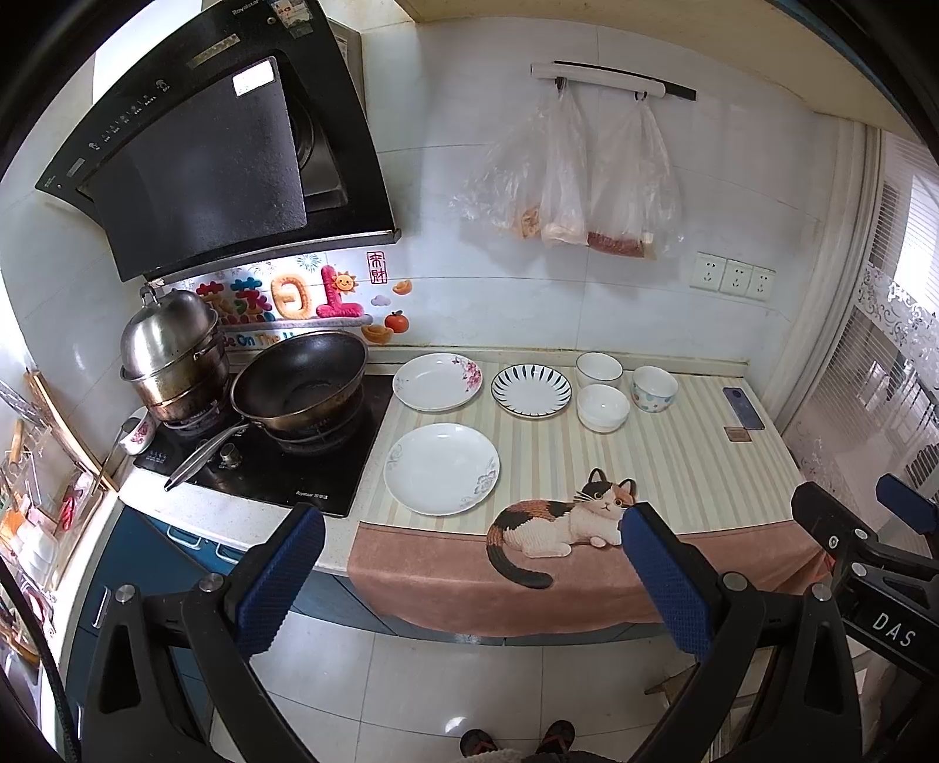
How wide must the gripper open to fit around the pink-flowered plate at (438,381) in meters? 0.210
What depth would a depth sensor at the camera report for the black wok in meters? 0.753
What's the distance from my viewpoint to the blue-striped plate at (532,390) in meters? 0.818
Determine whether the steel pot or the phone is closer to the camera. steel pot
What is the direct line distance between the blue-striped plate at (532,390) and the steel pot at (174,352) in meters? 0.823
